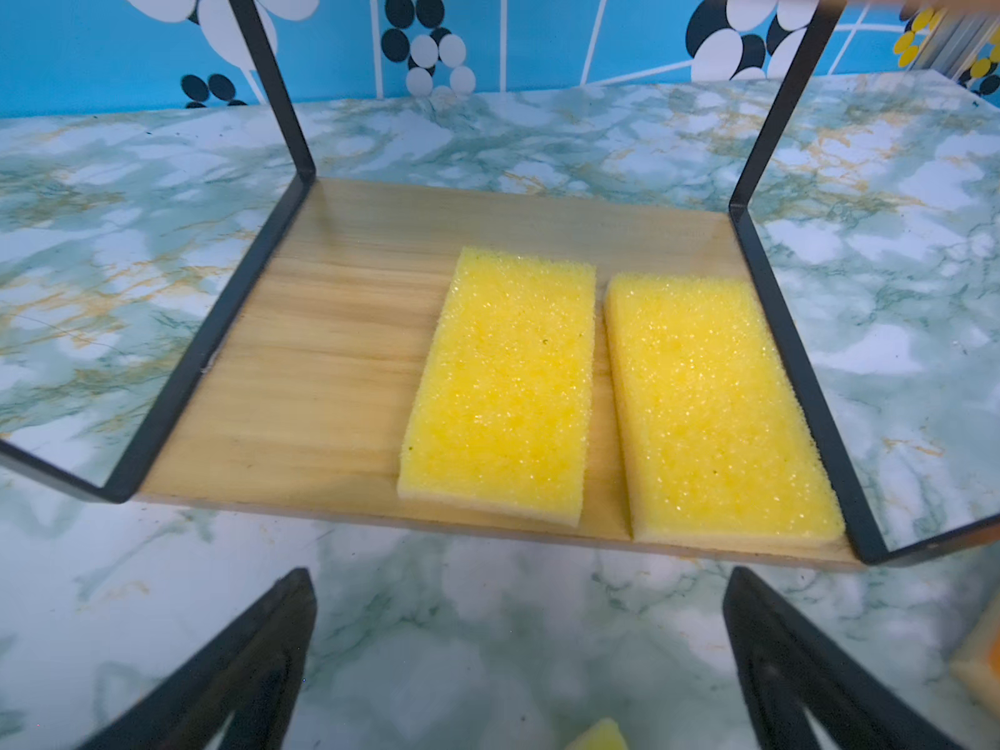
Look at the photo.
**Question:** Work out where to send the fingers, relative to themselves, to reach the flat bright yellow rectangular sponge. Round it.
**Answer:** left: 0cm, up: 0cm, forward: 8cm

